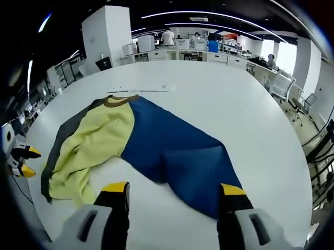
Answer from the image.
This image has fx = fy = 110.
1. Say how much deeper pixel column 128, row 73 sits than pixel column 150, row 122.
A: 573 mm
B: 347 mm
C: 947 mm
B: 347 mm
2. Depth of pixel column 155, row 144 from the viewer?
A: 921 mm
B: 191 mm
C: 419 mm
B: 191 mm
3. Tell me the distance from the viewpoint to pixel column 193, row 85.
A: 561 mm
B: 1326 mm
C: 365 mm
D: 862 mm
C: 365 mm
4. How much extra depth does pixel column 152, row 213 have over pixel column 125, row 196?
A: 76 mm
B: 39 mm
B: 39 mm
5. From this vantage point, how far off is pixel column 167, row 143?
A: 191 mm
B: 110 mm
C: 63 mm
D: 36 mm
A: 191 mm
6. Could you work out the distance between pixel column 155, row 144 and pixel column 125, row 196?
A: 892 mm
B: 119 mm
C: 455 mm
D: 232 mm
B: 119 mm
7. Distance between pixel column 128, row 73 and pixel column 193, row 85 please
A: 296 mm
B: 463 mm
B: 463 mm
